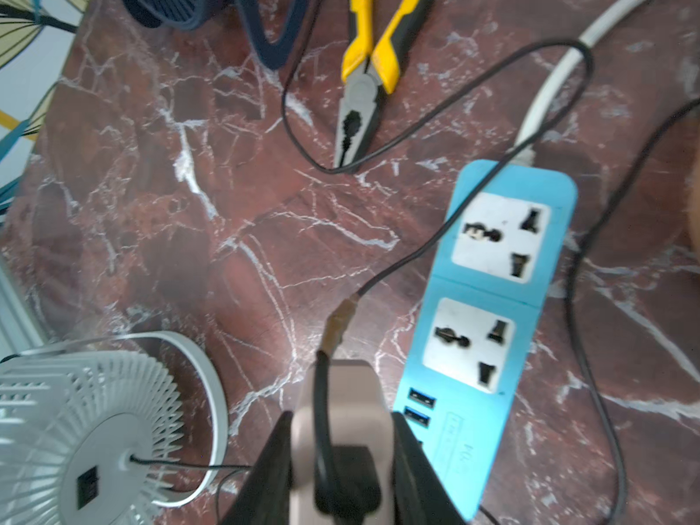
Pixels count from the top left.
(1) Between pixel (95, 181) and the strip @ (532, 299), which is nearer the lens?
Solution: the strip @ (532, 299)
